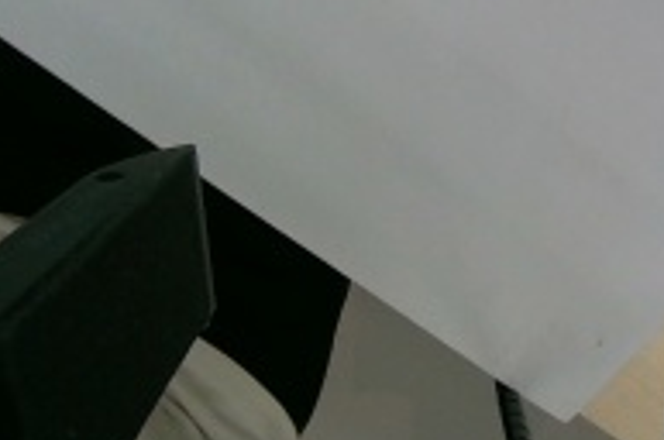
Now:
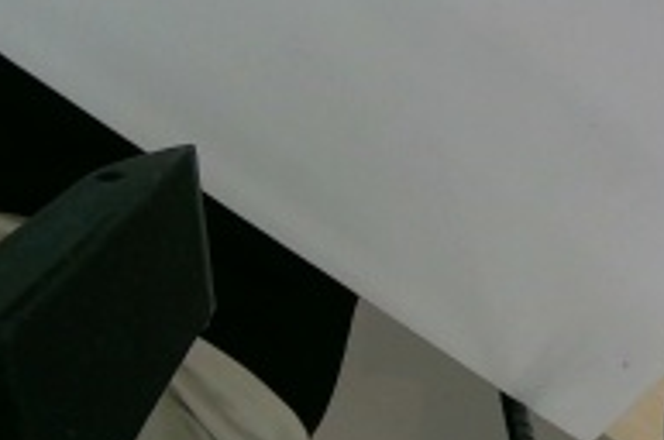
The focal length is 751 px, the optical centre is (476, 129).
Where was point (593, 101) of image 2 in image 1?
[564, 87]
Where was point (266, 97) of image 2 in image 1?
[257, 84]
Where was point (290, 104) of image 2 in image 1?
[279, 91]
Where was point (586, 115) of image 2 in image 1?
[558, 100]
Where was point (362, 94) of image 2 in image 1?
[348, 81]
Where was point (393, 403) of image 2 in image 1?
[384, 419]
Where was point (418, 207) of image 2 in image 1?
[400, 190]
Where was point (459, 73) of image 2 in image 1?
[438, 61]
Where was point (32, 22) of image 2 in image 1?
[37, 13]
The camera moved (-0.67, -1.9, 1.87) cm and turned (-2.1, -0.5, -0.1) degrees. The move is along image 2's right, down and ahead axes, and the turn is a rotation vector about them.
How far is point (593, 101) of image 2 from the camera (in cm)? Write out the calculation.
Same point in image 1: (564, 87)
Lens distortion: small
Without the rotation = (564, 87) rotated by (2.1, 0.5, 0.1) degrees = (571, 59)
Shift in y = 59 - 101 = -42 px
Pixels from centre = 59 - 129 = -70 px
Depth = (focal length * move down - pixels from centre * move ahead) / shift = (751 * (-1.9) - (-70) * 1.87) / (-42) = (-1426.9 - (-130.9)) / (-42) = -1296 / (-42) = 30.9 cm
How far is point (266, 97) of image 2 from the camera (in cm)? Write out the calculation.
Same point in image 1: (257, 84)
Lens distortion: small
Without the rotation = (257, 84) rotated by (2.1, 0.5, 0.1) degrees = (264, 56)
Shift in y = 56 - 97 = -41 px
Pixels from centre = 56 - 129 = -73 px
Depth = (focal length * move down - pixels from centre * move ahead) / shift = (751 * (-1.9) - (-73) * 1.87) / (-41) = (-1426.9 - (-136.51)) / (-41) = -1290.39 / (-41) = 31.5 cm
